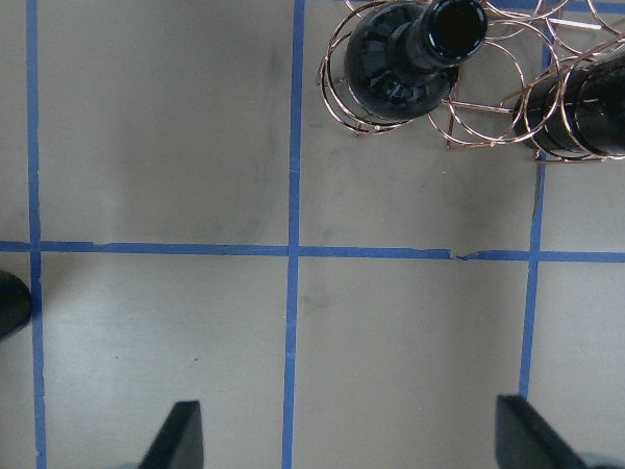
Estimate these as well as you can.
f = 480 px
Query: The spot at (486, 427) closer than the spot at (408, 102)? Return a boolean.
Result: false
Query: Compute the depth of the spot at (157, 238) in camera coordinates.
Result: around 459 millimeters
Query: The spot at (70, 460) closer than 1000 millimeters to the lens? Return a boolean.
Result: true
